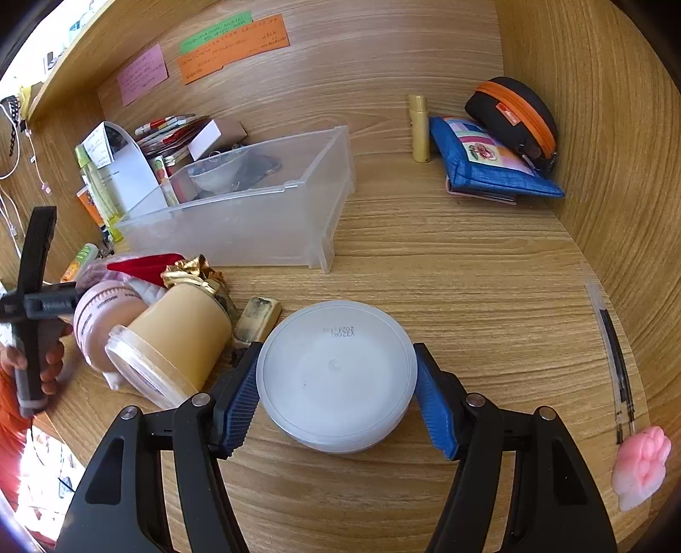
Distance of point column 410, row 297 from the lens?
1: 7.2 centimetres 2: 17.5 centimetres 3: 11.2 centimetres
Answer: 2: 17.5 centimetres
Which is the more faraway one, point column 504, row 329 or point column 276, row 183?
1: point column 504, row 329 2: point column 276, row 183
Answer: 2: point column 276, row 183
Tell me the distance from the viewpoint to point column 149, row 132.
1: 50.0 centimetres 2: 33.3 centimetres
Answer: 2: 33.3 centimetres
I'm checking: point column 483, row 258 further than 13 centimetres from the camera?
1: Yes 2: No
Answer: 1: Yes
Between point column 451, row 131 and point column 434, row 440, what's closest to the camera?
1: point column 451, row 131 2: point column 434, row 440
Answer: 2: point column 434, row 440
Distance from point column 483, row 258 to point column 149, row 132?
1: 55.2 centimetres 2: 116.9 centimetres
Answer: 1: 55.2 centimetres
